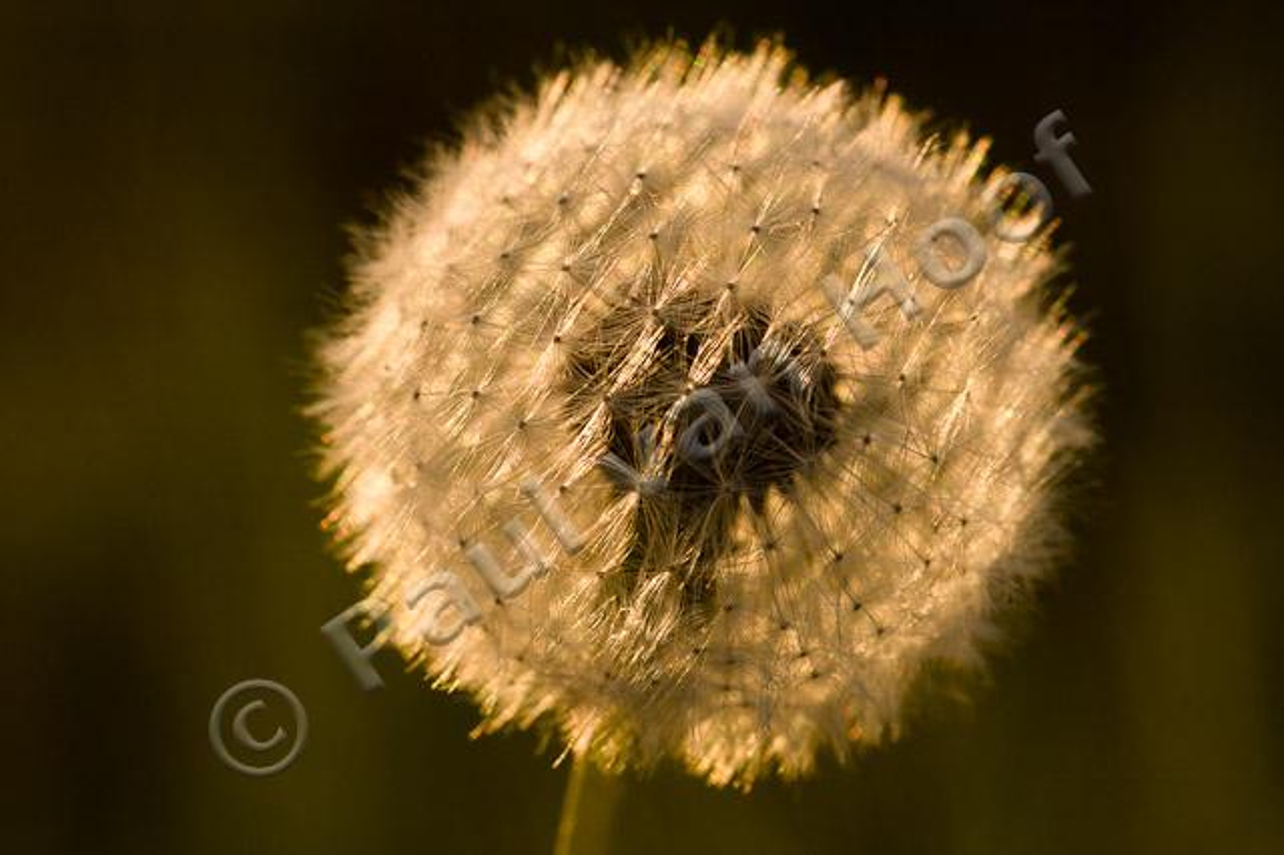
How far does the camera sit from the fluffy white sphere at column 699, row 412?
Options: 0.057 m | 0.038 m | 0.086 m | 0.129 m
0.129 m
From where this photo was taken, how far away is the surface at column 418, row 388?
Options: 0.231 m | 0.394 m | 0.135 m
0.135 m
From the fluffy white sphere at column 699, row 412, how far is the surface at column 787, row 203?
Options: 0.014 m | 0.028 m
0.014 m
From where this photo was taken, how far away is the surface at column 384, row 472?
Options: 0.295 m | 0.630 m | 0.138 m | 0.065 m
0.138 m
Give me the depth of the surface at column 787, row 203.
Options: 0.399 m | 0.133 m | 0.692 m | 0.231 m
0.133 m
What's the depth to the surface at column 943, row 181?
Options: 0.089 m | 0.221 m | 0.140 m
0.140 m
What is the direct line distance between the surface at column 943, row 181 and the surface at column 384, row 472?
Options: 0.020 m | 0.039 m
0.039 m
